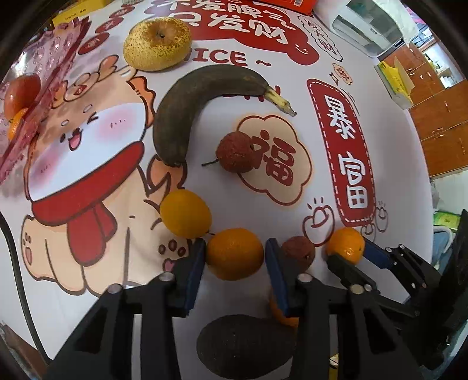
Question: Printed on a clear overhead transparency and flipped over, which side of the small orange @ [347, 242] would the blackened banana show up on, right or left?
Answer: Right.

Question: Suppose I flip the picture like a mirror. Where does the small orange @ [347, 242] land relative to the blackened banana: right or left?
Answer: Left.

